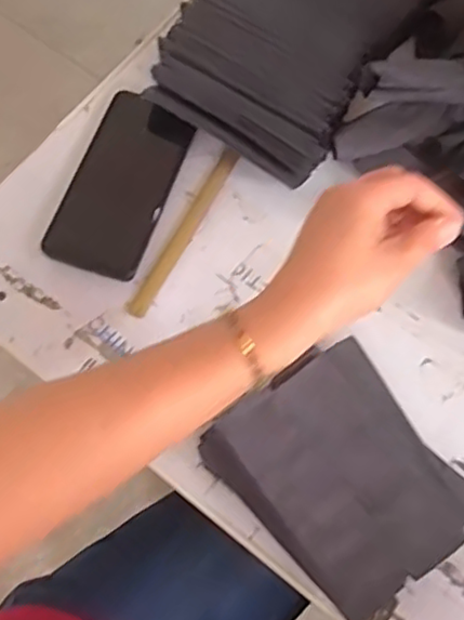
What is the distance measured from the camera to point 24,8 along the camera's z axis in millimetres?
2026

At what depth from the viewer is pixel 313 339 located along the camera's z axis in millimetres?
388

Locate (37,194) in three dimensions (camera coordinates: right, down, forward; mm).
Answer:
(-159, -95, 573)

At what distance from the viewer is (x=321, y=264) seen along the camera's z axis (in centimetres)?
38.6

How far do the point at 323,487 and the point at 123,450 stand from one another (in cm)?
14.3

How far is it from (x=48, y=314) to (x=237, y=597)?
0.889 ft

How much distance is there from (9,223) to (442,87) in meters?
0.361

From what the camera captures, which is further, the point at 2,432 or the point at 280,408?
the point at 280,408

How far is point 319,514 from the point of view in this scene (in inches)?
17.58

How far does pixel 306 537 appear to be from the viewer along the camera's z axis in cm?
44.3

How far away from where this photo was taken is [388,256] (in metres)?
0.391

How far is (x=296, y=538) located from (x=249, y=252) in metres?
0.227

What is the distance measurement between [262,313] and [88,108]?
315 mm

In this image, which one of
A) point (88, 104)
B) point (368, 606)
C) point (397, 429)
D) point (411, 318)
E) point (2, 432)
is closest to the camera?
point (2, 432)

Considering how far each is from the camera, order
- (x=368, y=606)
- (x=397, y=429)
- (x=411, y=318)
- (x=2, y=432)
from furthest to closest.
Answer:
(x=411, y=318), (x=397, y=429), (x=368, y=606), (x=2, y=432)

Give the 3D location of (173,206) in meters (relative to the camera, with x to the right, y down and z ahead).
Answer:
(-0.048, -0.085, 0.569)

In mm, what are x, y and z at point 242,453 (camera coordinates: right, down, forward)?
(7, 95, 456)

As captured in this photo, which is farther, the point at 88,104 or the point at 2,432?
the point at 88,104

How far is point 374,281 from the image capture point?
0.389 m

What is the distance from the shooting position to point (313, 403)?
0.466 meters

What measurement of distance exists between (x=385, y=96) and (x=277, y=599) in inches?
16.46

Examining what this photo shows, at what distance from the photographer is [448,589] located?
0.472 m

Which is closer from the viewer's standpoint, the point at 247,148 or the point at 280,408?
the point at 280,408
